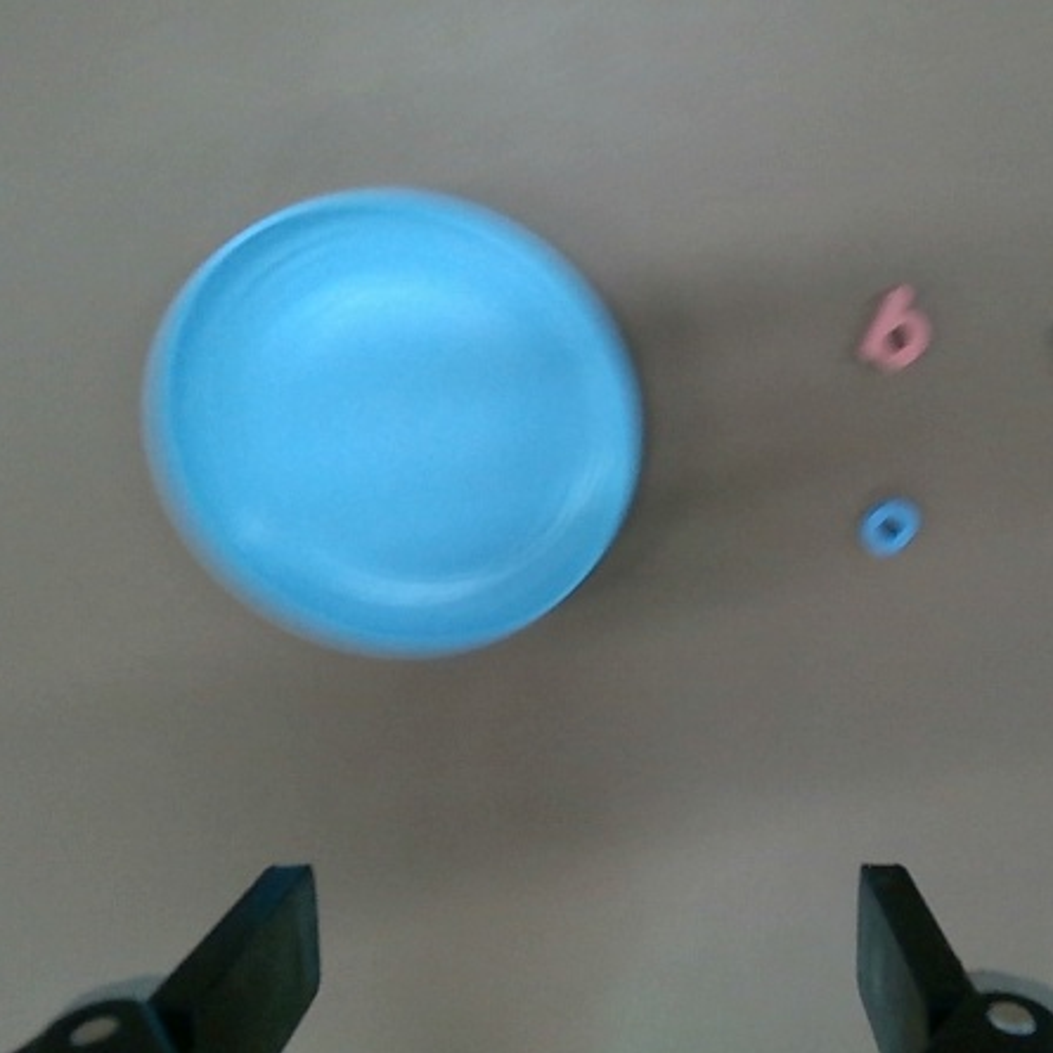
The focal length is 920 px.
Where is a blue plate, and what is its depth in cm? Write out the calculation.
Position in the image: (396, 410)
Opposite edges: (147, 422), (640, 422)
Size in pixels = 640 - 147 = 493 px
Actual size ≈ 20.1 cm
Depth = focal length × actual size / size in pixels = 920 × 20.1 / 493 = 37.5 cm
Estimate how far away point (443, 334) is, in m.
0.386
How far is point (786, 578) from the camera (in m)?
0.448
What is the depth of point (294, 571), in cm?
41.1
